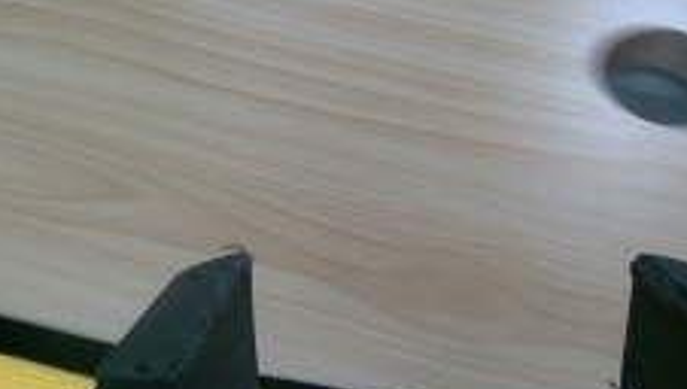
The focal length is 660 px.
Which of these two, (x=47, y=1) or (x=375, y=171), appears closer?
(x=375, y=171)

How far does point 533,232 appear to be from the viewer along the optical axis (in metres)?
0.188

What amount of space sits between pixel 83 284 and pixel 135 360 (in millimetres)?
125

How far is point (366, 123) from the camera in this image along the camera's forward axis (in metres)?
0.218

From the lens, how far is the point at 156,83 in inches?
9.24

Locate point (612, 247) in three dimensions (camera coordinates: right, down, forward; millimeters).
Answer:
(77, 15, 183)

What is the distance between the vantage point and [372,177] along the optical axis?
20.4 cm

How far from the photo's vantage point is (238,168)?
0.685 ft

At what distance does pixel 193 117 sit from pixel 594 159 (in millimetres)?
130

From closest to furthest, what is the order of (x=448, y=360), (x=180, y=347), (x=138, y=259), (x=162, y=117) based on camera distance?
1. (x=180, y=347)
2. (x=448, y=360)
3. (x=138, y=259)
4. (x=162, y=117)

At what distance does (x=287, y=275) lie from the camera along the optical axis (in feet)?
0.603

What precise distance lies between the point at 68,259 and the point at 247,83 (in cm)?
8.3

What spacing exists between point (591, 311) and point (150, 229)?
12.7 cm

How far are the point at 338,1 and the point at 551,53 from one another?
8.2cm

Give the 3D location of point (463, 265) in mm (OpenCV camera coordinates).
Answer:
(34, 20, 182)

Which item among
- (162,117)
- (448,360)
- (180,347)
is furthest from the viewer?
(162,117)

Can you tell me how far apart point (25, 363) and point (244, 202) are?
7.3 centimetres

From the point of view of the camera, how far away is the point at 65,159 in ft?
0.705

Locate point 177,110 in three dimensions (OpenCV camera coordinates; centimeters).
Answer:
(-5.4, -2.7, 22.6)

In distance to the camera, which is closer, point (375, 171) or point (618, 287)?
point (618, 287)

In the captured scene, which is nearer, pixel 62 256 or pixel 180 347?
pixel 180 347

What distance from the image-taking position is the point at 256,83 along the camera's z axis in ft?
0.762

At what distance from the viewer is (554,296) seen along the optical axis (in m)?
0.175
